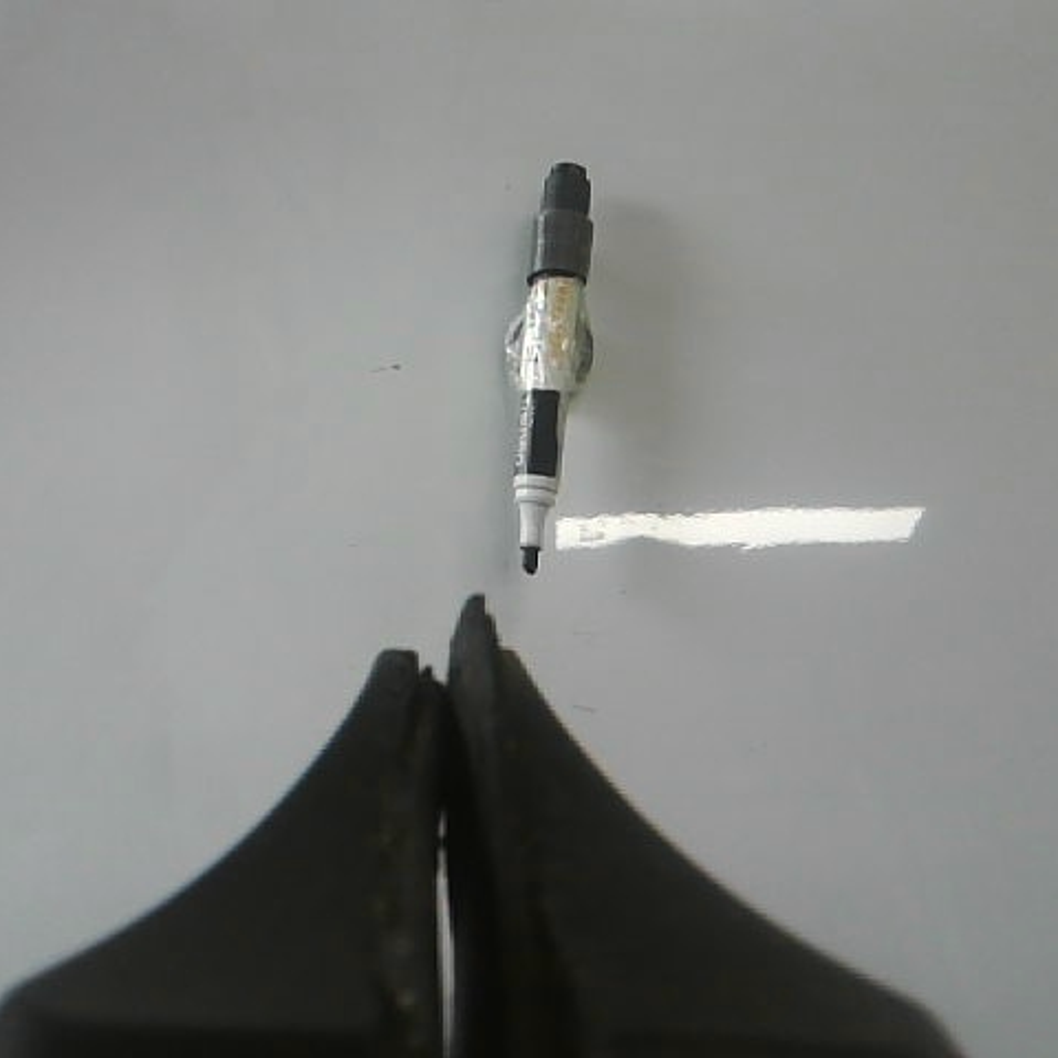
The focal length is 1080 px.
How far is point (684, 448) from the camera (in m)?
0.366
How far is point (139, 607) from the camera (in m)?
0.364
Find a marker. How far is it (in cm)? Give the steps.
Position in the image: (549, 364)
Endpoints: (549, 168), (549, 514)
Size in pixels = 514 - 168 = 346 px
Real size ≈ 11.7 cm
Depth = focal length * real size / size in pixels = 1080 * 11.7 / 346 = 36.5 cm
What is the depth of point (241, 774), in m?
0.357
